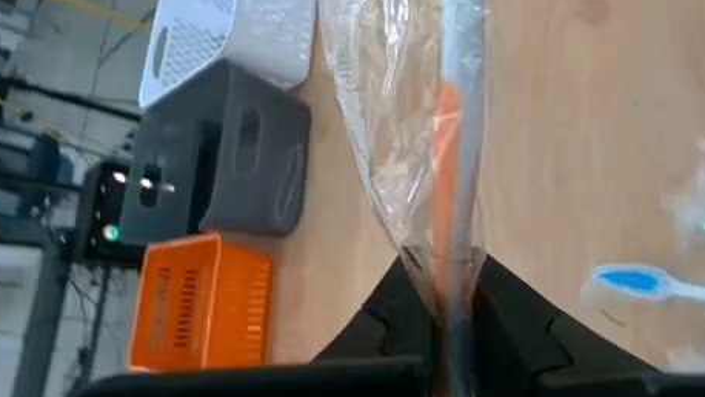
the spot at pixel (308, 70) distance to camera - 18.1 inches
the spot at pixel (234, 240) vs the spot at pixel (654, 97) nearer - the spot at pixel (654, 97)
the spot at pixel (360, 257) vs the spot at pixel (536, 310) closest - the spot at pixel (536, 310)
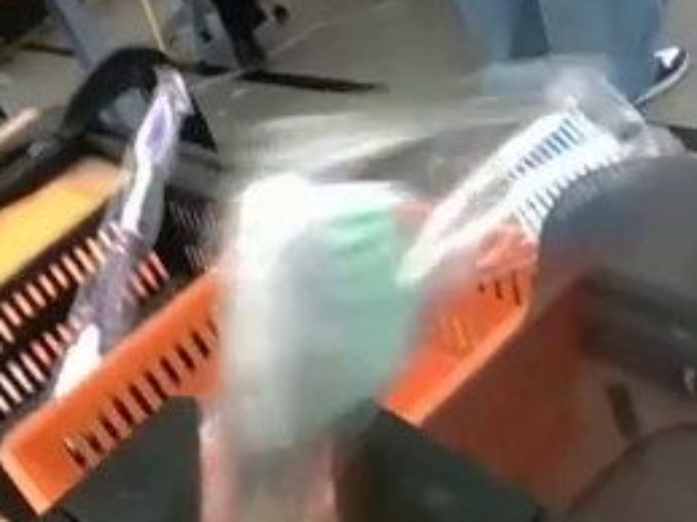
the spot at pixel (539, 267) distance to camera - 9.2 inches
the spot at pixel (4, 453) vs the spot at pixel (130, 130) nearer - the spot at pixel (4, 453)
the spot at pixel (561, 41) vs the spot at pixel (458, 431) closest - the spot at pixel (458, 431)
